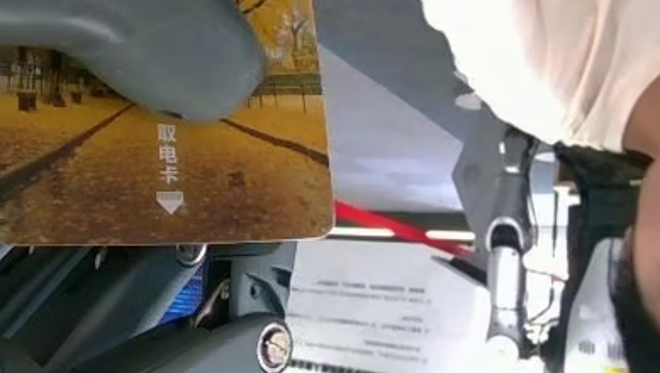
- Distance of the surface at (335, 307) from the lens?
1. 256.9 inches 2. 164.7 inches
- 1
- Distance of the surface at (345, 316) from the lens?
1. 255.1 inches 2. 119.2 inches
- 1
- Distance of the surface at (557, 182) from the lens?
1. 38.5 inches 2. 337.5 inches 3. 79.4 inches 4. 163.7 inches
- 3
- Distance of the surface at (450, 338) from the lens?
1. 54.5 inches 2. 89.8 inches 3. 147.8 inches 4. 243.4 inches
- 4
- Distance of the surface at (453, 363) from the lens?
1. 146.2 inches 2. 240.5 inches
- 2
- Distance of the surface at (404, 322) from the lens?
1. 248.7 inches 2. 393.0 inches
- 1
